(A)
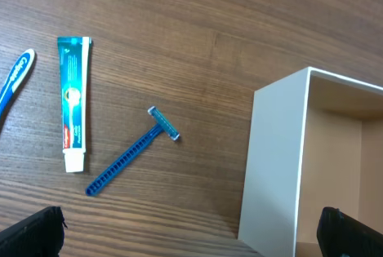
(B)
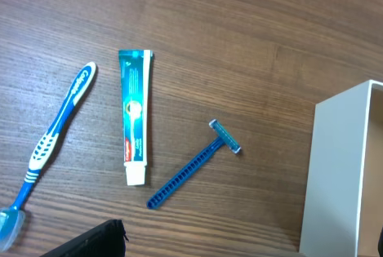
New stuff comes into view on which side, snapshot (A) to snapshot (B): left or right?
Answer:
Left.
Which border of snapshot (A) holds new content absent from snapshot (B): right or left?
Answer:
Right.
